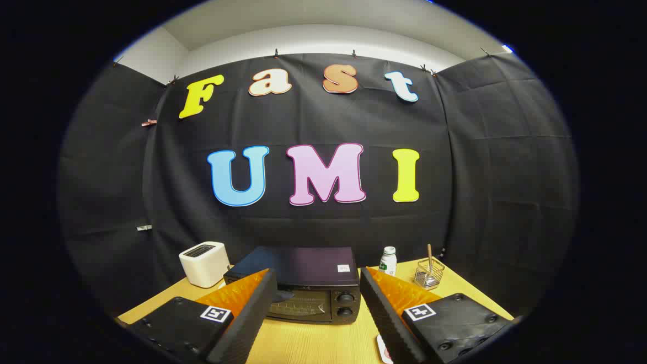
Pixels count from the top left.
### Which is closer: the small black boxy toaster oven at (299, 284), the green label at (388, 261)?
A: the green label B: the small black boxy toaster oven
B

### Can you measure the green label at (388, 261) to the small black boxy toaster oven at (299, 284)?
A: 8.2 inches B: 17.9 inches C: 26.4 inches D: 12.1 inches
D

### Find the real distance, not the image one, between the white slot toaster at (204, 263) and pixel (440, 185).
A: 14.6 inches B: 26.4 inches C: 47.6 inches
C

### Which is further into the scene, the white slot toaster at (204, 263) or pixel (287, 231)?
A: the white slot toaster at (204, 263) B: pixel (287, 231)
B

### Is pixel (296, 255) less than 9.6 inches away from where the picture was taken?
A: Yes B: No
B

### Which one's further back, pixel (249, 290) or pixel (410, 200)?
A: pixel (410, 200) B: pixel (249, 290)
A

### I'd like the distance from the camera to pixel (440, 185).
A: 120.2 inches B: 18.9 inches C: 35.0 inches D: 64.9 inches
C

### Pixel (351, 234): less than 50 inches from camera?
A: No B: Yes
B

